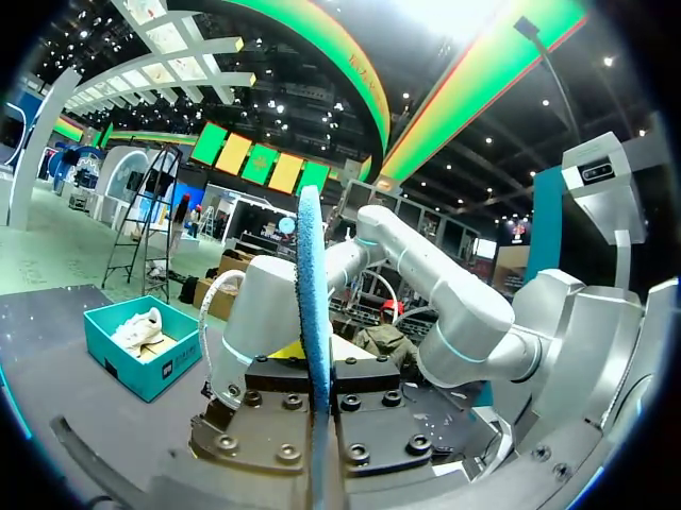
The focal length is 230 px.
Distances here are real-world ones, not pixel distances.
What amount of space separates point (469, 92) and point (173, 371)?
467.9cm

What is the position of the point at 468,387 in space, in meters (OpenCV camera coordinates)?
(1.981, 1.938, 2.399)

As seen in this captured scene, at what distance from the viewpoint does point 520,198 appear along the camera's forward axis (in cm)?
490.5

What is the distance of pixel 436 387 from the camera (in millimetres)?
2345

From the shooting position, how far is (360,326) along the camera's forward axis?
7.754 ft

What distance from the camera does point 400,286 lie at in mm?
2415

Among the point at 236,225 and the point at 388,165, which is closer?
the point at 388,165

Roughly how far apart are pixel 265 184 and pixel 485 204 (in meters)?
7.28

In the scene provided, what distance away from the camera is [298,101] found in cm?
488.0

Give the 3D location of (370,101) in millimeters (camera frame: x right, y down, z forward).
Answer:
(787, -3121, 3792)

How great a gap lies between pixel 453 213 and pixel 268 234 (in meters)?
6.13

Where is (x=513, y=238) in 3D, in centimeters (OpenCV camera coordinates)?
(576.3, -49.5, 545.1)

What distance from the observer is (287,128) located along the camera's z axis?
6162 millimetres

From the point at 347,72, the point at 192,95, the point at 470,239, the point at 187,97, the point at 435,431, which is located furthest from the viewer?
the point at 187,97

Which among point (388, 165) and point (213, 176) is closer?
point (388, 165)

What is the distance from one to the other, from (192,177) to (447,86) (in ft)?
24.44

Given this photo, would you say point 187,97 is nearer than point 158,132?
Yes

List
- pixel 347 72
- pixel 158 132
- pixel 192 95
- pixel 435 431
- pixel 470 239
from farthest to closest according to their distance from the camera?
pixel 158 132
pixel 192 95
pixel 347 72
pixel 470 239
pixel 435 431

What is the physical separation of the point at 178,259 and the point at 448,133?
6.46m

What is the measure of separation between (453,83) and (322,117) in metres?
3.66

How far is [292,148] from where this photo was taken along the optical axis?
22.256ft

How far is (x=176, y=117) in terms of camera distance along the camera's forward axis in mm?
5769

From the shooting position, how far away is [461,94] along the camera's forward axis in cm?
269.8
